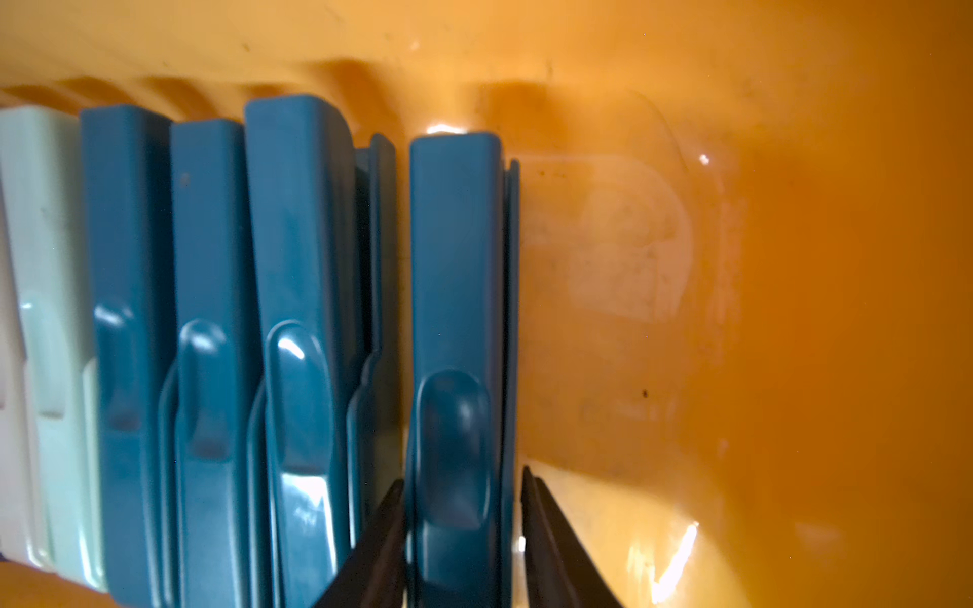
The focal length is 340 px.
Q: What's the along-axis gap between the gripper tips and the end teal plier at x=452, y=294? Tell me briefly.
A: Around 0.8 cm forward.
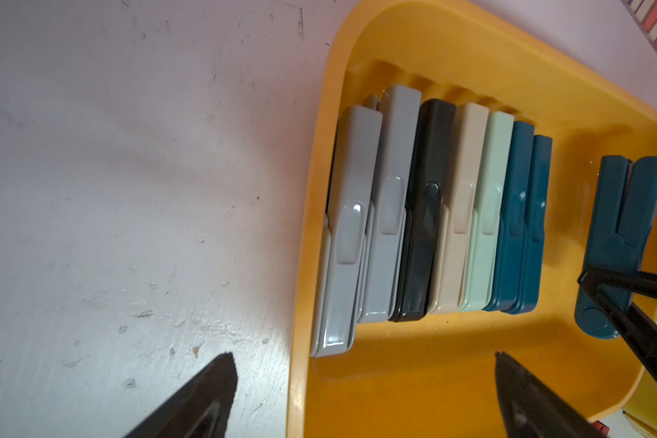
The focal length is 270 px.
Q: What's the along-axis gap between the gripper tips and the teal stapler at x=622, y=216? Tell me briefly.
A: Around 13.2 cm forward.
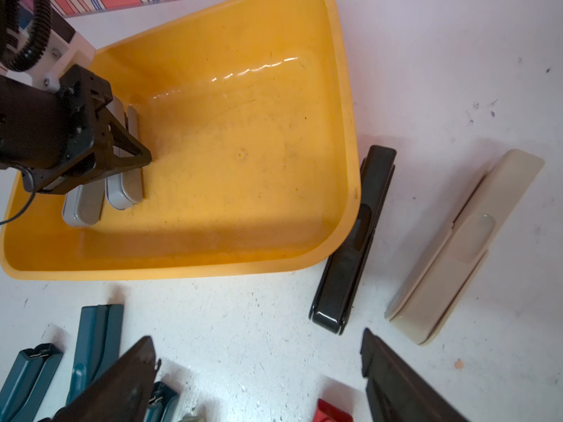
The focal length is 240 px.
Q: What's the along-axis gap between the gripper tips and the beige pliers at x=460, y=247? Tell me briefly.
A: Around 7.7 cm forward.
